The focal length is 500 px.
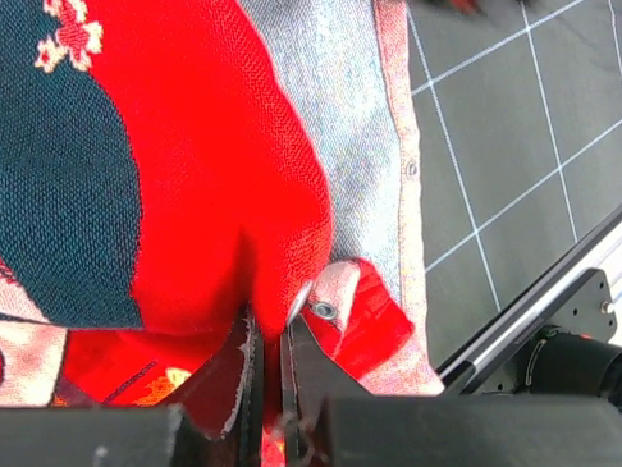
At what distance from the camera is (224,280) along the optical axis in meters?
0.14

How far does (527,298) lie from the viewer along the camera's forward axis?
399 millimetres

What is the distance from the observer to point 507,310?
391 millimetres

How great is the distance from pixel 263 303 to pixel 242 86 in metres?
0.06

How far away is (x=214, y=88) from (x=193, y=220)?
0.04m

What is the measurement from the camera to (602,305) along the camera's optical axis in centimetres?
43.4

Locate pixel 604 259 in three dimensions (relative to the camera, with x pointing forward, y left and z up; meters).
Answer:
(0.444, -0.253, -0.023)

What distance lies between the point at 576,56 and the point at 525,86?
6.6 cm

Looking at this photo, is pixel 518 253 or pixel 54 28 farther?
pixel 518 253

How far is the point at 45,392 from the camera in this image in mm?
199

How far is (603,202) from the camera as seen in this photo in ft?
1.47

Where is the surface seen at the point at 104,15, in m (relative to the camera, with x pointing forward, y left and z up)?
(0.149, 0.062, 0.065)

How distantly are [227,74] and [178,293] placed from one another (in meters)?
0.07

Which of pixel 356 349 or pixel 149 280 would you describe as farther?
pixel 356 349

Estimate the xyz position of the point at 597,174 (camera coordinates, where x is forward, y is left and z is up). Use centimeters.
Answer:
(44.1, -24.2, 4.9)

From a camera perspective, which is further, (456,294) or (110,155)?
(456,294)

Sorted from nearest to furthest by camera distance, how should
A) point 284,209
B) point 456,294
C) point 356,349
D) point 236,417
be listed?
point 236,417
point 284,209
point 356,349
point 456,294

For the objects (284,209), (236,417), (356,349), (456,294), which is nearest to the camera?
(236,417)

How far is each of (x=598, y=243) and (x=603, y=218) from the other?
26mm

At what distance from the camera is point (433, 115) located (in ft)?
1.10

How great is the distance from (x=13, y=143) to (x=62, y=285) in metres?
0.05

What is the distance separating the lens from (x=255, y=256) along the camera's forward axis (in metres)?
0.14

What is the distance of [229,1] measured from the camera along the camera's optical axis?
0.14 meters
